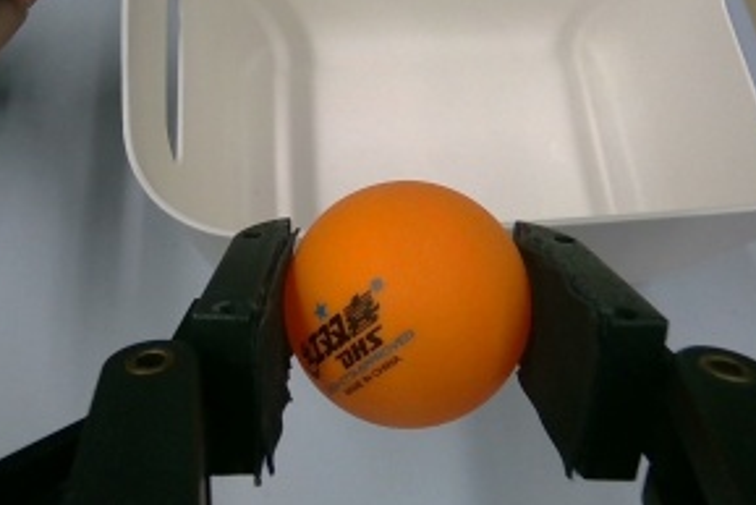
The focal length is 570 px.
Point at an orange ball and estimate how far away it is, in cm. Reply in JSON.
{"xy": [409, 281], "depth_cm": 7.9}
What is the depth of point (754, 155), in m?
0.251
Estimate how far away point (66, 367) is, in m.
0.283
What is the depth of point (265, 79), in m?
0.335
